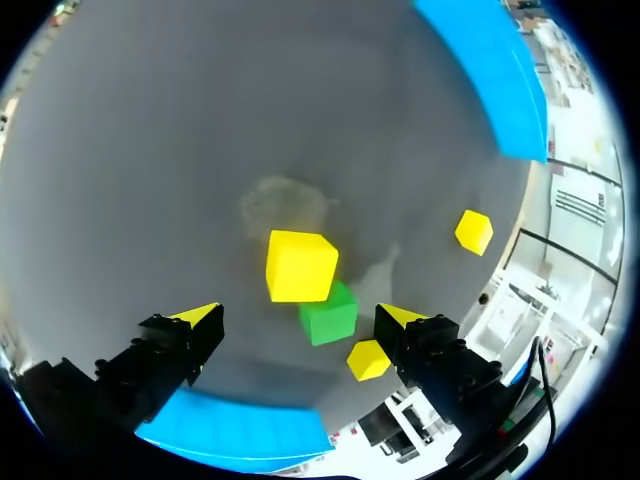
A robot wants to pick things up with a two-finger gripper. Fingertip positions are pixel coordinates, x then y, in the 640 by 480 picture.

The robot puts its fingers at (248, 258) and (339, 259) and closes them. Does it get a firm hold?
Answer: Yes

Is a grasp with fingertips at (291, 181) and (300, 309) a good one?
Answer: No

